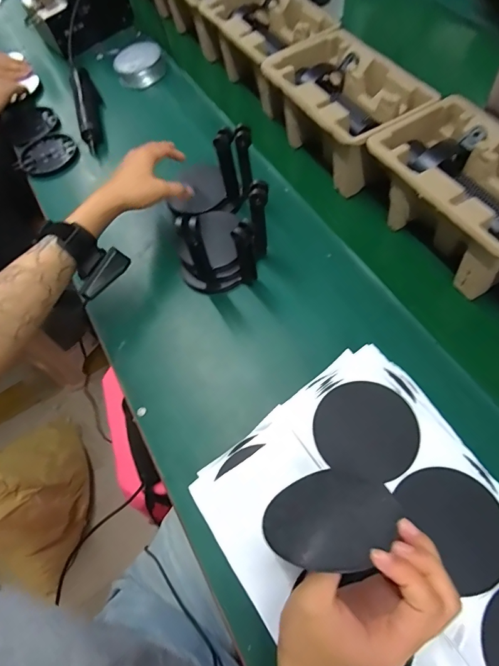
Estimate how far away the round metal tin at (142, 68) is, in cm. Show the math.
Opposite edges: (112, 65), (166, 65)
Real size: about 10.3 cm
Apparent size = 166 - 112 = 54 px
Focal length: about 410 px
Distance from the camera = focal length * real size / apparent size = 410 * 10.3 / 54 = 78.2 cm
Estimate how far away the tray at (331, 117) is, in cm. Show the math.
Opposite edges: (261, 65), (368, 157)
Real size: about 20.8 cm
Apparent size = sqrt((368 - 261)^2 + (157 - 65)^2) = 141 px
Distance from the camera = focal length * real size / apparent size = 410 * 20.8 / 141 = 60.5 cm
